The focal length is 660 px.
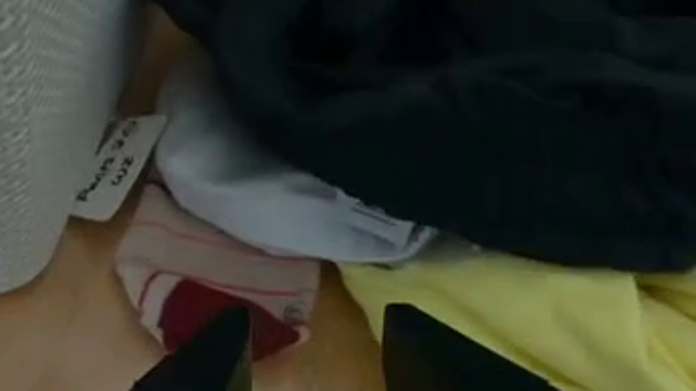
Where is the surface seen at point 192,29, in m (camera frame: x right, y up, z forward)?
(-0.056, 0.060, 0.232)

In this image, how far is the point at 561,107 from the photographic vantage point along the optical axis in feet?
0.642

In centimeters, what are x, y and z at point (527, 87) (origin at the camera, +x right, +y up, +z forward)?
(5.1, 3.1, 19.8)

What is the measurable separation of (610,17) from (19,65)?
0.188 meters

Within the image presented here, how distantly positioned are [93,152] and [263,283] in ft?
0.287

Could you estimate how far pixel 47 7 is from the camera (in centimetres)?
15.4

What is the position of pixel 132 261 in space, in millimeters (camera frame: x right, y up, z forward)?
(-83, -25, 241)

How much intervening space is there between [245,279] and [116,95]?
97 millimetres

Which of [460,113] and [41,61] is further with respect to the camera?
[460,113]

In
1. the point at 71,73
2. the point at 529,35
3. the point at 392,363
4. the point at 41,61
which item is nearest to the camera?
the point at 392,363

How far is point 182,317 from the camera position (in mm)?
226

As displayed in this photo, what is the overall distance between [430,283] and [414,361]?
135mm

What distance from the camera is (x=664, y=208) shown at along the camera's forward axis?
19.8 cm

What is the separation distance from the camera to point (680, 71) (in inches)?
8.39

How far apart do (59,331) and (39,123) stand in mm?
84

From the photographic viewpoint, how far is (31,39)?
148 mm

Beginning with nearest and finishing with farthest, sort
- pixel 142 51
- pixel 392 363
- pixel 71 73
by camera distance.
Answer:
1. pixel 392 363
2. pixel 71 73
3. pixel 142 51

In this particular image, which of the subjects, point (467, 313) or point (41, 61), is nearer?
point (41, 61)

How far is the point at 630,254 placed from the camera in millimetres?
202

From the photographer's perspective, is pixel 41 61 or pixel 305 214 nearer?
pixel 41 61

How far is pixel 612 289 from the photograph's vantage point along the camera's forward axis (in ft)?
0.645

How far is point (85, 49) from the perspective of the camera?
0.199 meters

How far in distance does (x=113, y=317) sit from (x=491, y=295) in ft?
0.430
